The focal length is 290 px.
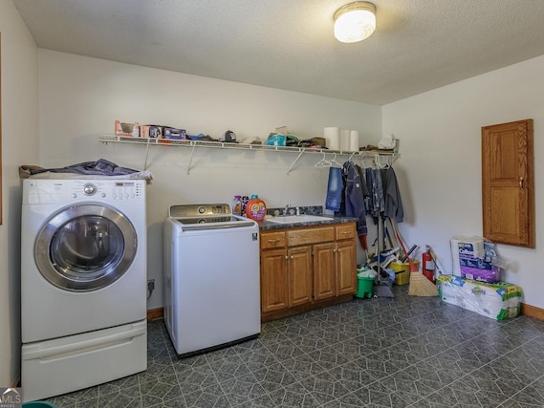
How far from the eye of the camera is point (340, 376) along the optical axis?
1889 mm

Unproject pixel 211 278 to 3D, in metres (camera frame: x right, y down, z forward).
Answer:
(-0.45, 0.55, 2.15)

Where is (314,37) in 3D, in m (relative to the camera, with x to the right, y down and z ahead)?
(0.32, -1.29, 2.26)

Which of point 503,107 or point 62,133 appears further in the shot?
point 503,107

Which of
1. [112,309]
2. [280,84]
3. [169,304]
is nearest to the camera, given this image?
[112,309]

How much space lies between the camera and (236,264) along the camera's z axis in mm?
2249

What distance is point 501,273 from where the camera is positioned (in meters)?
3.00

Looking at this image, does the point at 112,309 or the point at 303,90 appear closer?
the point at 112,309

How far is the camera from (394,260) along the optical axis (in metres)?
3.80

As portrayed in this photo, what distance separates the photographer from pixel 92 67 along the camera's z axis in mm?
2508

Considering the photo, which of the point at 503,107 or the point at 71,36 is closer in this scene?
the point at 71,36

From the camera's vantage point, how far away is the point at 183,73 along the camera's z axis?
9.41ft

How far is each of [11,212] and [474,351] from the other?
3.26 m

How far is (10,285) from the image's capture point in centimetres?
169

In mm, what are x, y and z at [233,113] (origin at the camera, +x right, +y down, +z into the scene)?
(-414, -978, 3129)

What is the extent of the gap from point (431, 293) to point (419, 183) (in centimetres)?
136

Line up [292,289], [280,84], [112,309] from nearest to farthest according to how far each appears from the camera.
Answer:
[112,309], [292,289], [280,84]

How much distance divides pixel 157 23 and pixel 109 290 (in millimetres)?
1844

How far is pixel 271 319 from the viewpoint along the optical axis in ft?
8.95

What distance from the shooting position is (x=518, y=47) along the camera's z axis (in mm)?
2501

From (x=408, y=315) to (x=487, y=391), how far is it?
1045 millimetres

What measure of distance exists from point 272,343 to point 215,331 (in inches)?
18.8

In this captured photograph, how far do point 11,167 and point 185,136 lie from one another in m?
1.30
